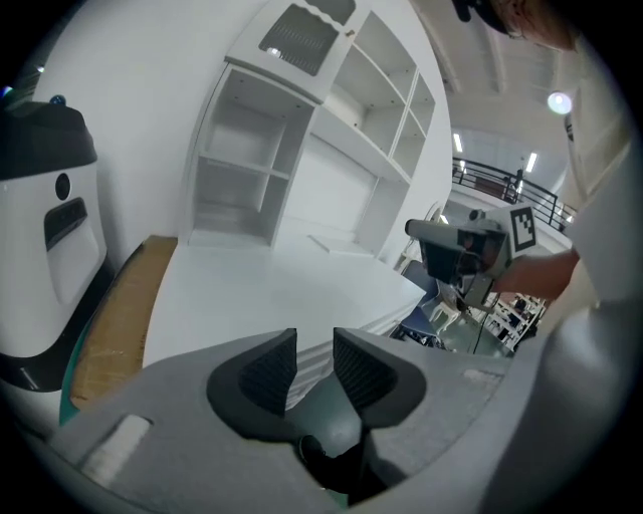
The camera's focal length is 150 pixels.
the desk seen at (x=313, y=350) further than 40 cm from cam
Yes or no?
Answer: no
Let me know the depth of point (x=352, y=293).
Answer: 17.6 in from the camera.
